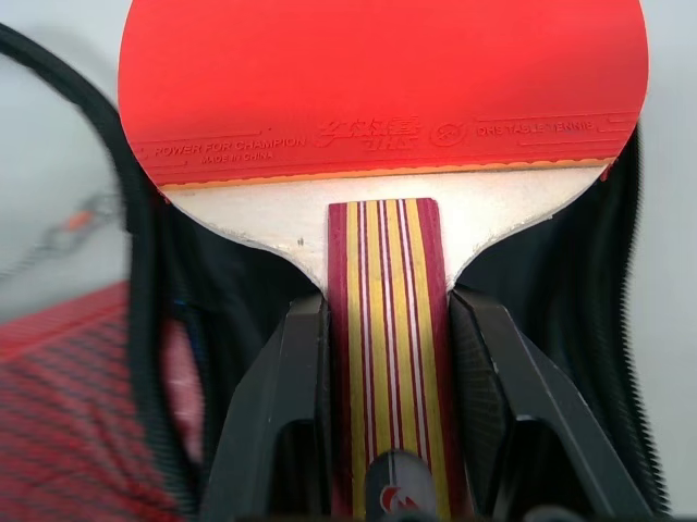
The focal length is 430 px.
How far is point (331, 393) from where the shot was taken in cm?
7.9

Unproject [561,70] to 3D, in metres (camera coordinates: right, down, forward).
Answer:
(0.052, -0.044, 0.098)

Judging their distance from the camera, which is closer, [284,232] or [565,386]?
[565,386]

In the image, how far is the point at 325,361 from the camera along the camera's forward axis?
0.07 metres

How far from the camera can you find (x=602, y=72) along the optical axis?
9.9cm

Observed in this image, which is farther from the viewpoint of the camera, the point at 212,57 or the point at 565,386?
the point at 212,57

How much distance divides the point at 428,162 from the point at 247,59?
50mm

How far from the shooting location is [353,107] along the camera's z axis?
0.330 feet

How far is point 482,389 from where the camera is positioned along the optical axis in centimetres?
6.6

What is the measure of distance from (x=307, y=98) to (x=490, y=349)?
0.230ft

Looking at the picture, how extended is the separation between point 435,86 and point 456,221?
3.3 cm

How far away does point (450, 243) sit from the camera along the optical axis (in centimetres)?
9.3

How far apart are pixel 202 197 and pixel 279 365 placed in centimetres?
5.3

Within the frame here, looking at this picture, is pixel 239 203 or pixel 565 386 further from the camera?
pixel 239 203

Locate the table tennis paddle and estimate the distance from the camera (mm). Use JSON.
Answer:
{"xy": [381, 76], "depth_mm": 100}

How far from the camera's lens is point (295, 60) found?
0.332ft

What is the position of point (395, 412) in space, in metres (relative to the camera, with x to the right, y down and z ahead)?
(0.010, 0.027, 0.075)

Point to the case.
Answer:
[543,294]

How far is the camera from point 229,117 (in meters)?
0.10
